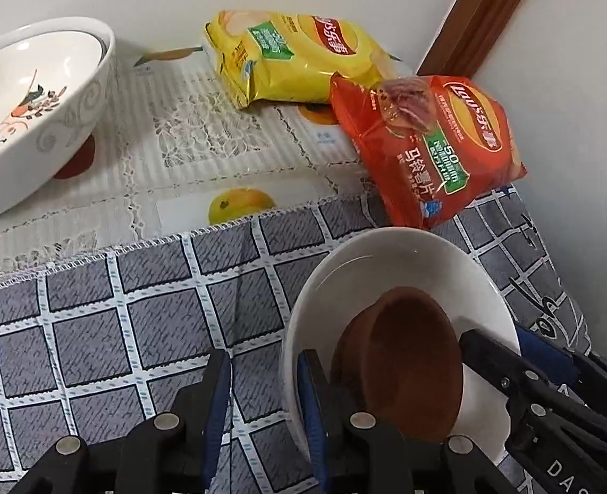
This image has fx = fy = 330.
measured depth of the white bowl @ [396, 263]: 147 mm
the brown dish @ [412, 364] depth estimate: 127 mm
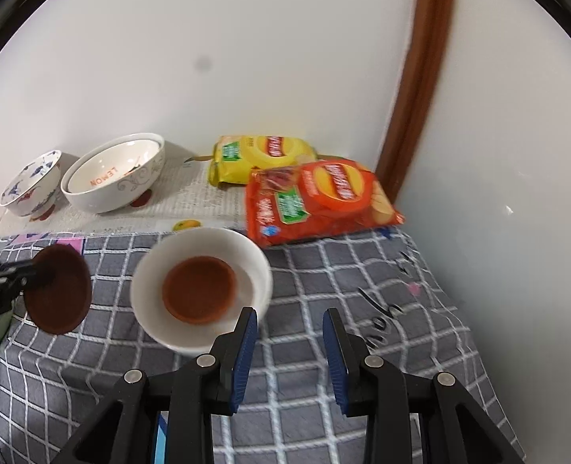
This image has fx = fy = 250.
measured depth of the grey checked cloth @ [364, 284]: 267 mm
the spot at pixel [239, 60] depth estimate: 350 mm
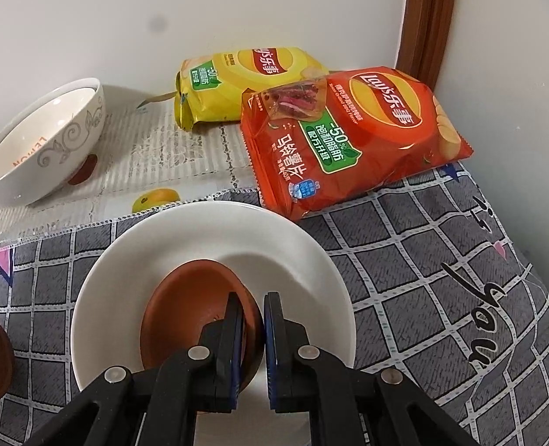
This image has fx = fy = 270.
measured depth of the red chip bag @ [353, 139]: 172 mm
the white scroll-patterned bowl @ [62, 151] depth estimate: 179 mm
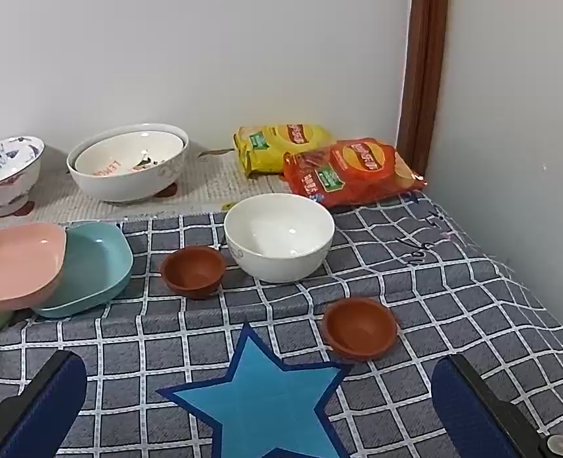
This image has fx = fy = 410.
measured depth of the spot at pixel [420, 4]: 647 mm
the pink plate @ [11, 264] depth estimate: 416 mm
